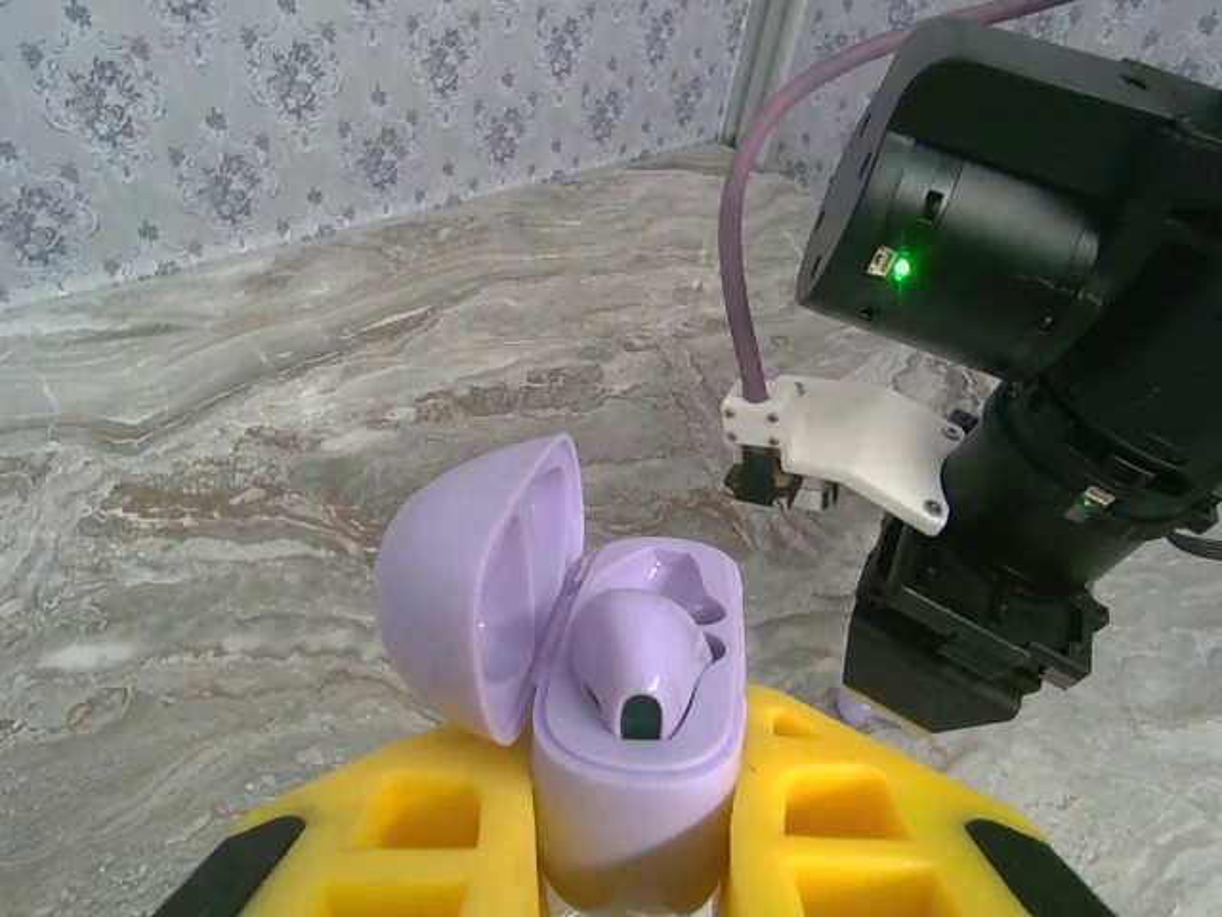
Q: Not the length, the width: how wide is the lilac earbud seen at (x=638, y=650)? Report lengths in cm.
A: Around 1.3 centimetres, I'd say.
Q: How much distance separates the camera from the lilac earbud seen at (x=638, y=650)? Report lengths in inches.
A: Maybe 2.7 inches.
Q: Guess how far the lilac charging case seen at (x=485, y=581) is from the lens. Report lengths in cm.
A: Close to 6.9 centimetres.
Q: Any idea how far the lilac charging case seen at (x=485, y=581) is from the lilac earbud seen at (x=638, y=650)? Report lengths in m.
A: Somewhere around 0.015 metres.
